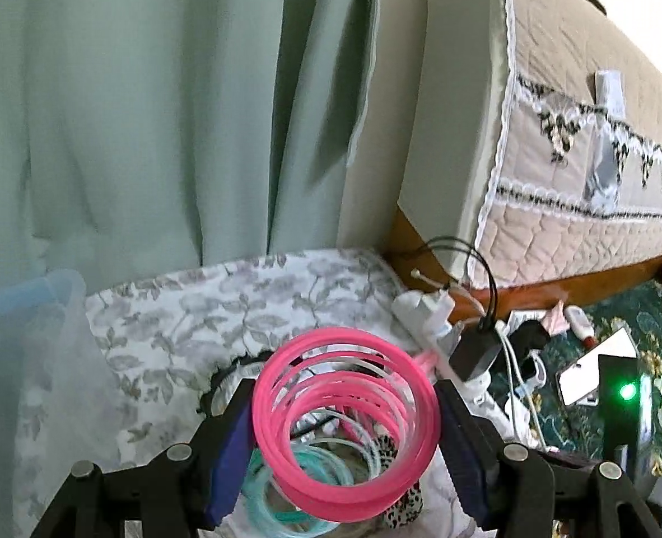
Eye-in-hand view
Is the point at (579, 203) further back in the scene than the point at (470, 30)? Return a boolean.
True
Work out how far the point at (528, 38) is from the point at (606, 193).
About 259 millimetres
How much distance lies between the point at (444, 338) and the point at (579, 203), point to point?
About 283 millimetres
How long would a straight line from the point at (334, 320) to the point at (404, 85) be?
About 361 millimetres
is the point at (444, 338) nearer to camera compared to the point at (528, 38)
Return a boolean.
False
